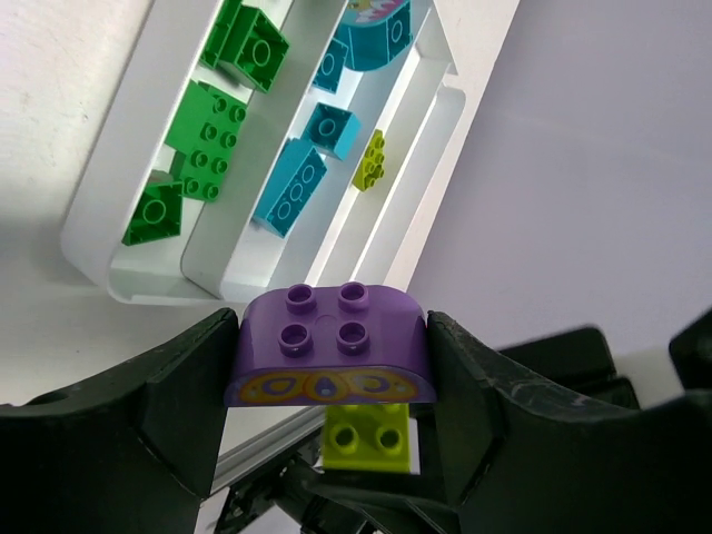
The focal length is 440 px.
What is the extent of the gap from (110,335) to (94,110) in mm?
132

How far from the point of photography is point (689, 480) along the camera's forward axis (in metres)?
0.038

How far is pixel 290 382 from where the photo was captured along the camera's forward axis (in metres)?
0.120

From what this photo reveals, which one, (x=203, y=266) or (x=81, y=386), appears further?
(x=203, y=266)

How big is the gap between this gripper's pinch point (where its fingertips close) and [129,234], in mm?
129

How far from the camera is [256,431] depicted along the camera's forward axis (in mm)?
478

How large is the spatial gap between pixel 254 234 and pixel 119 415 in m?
0.263

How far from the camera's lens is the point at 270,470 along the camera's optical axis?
52.8cm

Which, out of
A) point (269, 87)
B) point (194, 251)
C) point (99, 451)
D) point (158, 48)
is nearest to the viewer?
point (99, 451)

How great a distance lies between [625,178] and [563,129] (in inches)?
4.36

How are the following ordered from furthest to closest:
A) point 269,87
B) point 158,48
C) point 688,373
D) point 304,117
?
point 304,117 → point 269,87 → point 158,48 → point 688,373

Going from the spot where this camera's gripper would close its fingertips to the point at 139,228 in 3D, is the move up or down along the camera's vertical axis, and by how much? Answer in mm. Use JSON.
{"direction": "up", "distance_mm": 39}

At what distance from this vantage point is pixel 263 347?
0.401ft

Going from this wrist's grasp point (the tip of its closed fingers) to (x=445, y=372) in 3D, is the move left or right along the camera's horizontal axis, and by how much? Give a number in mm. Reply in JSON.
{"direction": "right", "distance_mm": 31}

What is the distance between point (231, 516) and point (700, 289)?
658 mm

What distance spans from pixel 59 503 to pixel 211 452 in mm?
61

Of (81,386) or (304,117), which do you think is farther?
(304,117)

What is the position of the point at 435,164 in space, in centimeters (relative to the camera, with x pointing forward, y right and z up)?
(49.1, 9.9, 12.0)

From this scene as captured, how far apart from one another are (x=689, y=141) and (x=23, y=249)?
0.720 metres

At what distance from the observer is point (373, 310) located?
13.1cm

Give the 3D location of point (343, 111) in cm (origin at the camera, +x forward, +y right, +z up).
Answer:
(31.5, -0.3, 11.5)

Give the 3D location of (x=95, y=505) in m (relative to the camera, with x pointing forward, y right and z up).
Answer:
(0.068, -0.040, -0.037)

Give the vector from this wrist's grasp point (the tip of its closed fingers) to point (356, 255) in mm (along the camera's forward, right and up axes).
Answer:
(281, 14, 32)

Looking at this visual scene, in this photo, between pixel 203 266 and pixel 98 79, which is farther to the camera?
pixel 203 266

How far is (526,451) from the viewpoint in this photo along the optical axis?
6.4cm

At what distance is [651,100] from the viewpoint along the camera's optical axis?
0.582 m

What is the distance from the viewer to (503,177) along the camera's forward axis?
678mm
